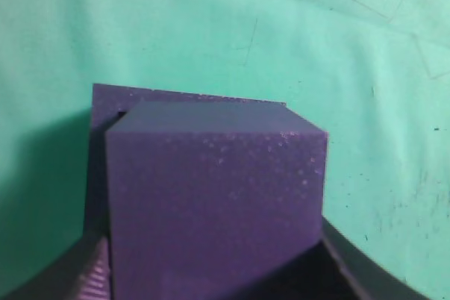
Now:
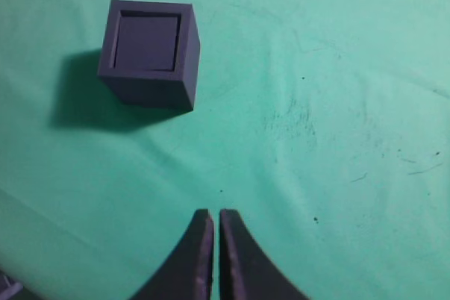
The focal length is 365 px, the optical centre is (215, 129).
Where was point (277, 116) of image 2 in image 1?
[396, 204]
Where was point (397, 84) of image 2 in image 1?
out of view
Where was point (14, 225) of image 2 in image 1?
out of view
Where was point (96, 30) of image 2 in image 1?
[38, 98]
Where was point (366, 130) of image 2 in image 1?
out of view
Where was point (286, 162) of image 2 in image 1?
[420, 278]
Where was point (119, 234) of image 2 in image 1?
out of view
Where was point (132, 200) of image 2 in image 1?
out of view
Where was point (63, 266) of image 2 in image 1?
out of view
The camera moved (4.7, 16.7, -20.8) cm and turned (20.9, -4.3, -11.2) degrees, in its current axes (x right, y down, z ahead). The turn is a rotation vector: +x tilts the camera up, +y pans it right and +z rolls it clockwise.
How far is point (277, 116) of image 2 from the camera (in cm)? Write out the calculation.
Same point in image 1: (396, 204)
Lens distortion: small
Corrected for the turn = (396, 204) rotated by (-20.9, 4.3, 11.2) degrees = (433, 417)
Shift in y = 417 - 116 = 301 px
Pixels from centre = 417 - 129 = 288 px
Depth = (focal length * move down - pixels from centre * move ahead) / shift = (365 * 16.7 - 288 * (-20.8)) / 301 = (6095.5 - (-5990.4)) / 301 = 12085.9 / 301 = 40.2 cm
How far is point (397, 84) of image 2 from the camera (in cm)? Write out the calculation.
Same point in image 1: out of view, so can't triangulate
Estimated depth ≈ 40.5 cm
